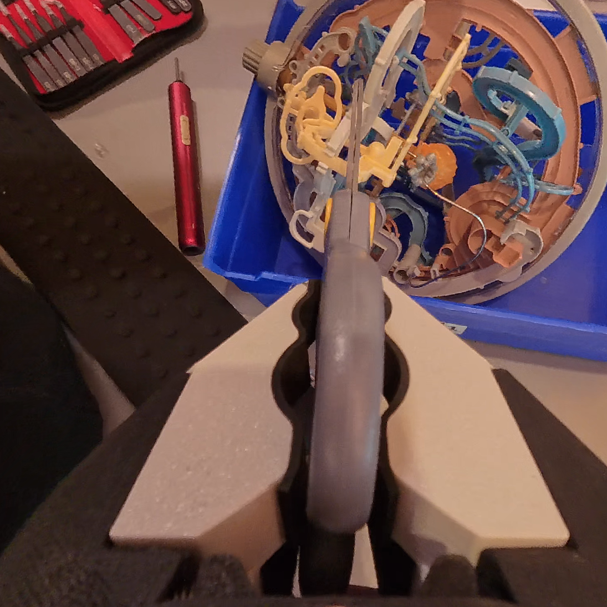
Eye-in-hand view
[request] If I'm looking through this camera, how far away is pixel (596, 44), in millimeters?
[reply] approximately 217 mm
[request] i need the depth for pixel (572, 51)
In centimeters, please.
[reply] approximately 23.1 cm
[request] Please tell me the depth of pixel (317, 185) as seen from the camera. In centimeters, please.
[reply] approximately 25.6 cm
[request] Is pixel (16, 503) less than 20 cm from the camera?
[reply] no
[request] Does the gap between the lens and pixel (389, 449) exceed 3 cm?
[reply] yes
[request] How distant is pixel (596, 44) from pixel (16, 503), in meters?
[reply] approximately 0.382 m
